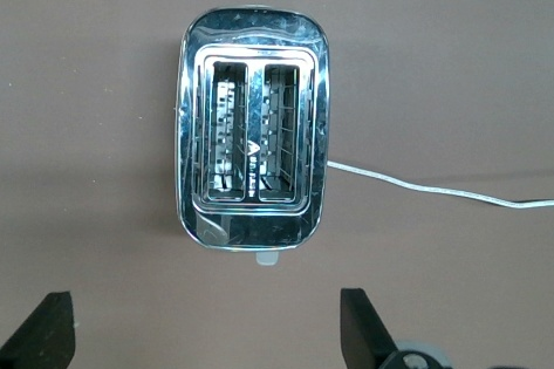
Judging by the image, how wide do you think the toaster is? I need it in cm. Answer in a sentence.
The toaster has a width of 15.4 centimetres.
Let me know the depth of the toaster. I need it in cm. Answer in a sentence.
The range from the camera to the toaster is 45.4 centimetres.
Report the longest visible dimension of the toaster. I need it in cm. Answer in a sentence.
In real life, the toaster is about 24.5 centimetres long.
